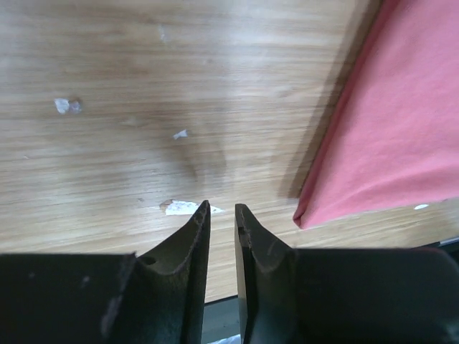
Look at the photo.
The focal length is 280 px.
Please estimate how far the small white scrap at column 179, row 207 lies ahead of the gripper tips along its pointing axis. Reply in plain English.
The small white scrap at column 179, row 207: 0.6 cm.
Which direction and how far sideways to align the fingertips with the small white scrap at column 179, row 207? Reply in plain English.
Around 2.5 cm to the left.
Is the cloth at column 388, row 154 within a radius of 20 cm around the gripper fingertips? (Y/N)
Y
